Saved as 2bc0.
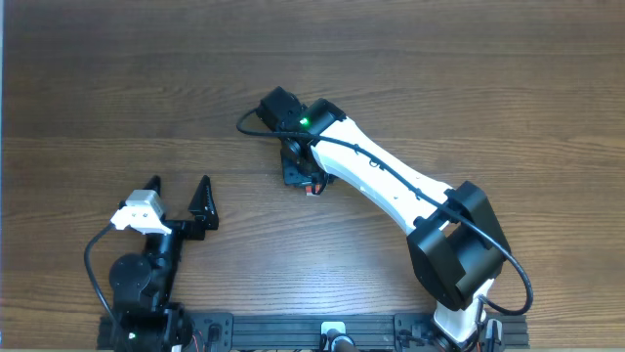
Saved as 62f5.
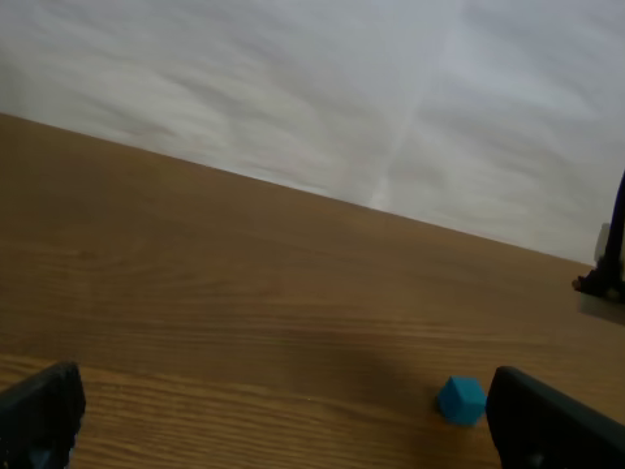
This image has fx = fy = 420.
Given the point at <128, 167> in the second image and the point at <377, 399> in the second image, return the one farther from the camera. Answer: the point at <128, 167> in the second image
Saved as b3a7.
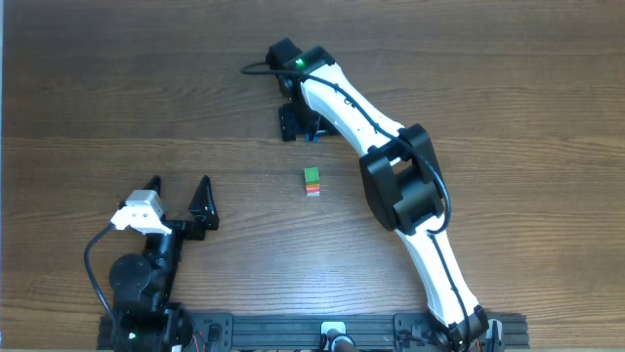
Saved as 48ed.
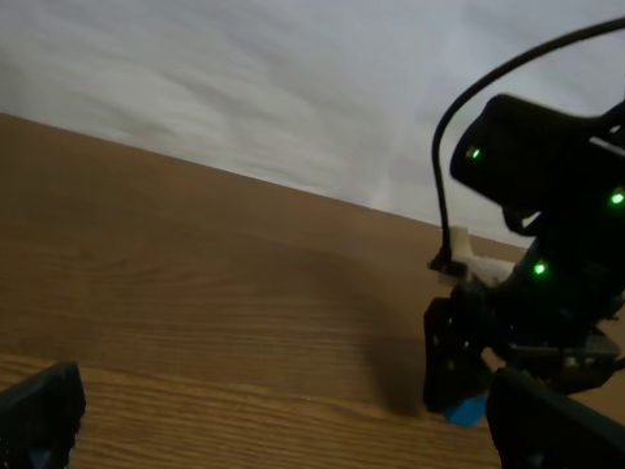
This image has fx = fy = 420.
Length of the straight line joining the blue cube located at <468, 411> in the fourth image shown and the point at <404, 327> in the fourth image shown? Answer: 11 cm
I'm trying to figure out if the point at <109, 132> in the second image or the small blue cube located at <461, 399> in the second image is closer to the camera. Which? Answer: the small blue cube located at <461, 399> in the second image
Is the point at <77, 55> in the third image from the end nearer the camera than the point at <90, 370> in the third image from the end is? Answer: no
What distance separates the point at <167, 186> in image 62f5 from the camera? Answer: 52 cm
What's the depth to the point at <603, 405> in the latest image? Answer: 45 cm
